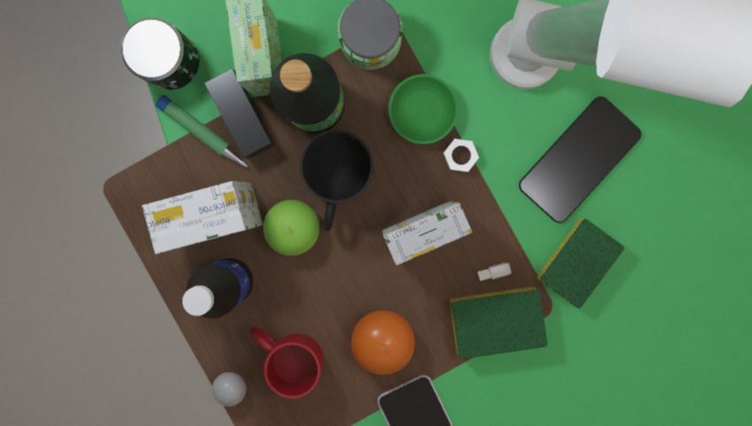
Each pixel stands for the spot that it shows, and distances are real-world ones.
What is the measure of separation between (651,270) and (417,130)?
13.79 inches

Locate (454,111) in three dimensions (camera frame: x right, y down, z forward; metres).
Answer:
(0.099, -0.128, 1.226)

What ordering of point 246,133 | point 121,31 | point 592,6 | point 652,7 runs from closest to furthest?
point 652,7, point 592,6, point 246,133, point 121,31

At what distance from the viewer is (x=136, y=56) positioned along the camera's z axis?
113.8 cm

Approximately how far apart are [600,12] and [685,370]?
0.735 metres

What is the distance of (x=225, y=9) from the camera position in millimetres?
1246

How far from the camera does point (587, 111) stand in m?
1.240

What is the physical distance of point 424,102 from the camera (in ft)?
4.081

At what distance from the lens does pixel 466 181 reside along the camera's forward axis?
4.100 ft

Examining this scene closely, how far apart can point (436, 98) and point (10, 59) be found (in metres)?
1.098

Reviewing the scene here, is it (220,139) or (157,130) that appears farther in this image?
(157,130)

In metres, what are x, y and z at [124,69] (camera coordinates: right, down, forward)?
(-0.506, -0.288, 1.962)

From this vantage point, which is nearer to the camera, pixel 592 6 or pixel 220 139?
pixel 592 6

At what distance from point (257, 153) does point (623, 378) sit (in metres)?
0.551

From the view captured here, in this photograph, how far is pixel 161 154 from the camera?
125.0 cm

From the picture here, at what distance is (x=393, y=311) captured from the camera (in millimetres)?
1253

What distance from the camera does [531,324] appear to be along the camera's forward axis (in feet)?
3.978
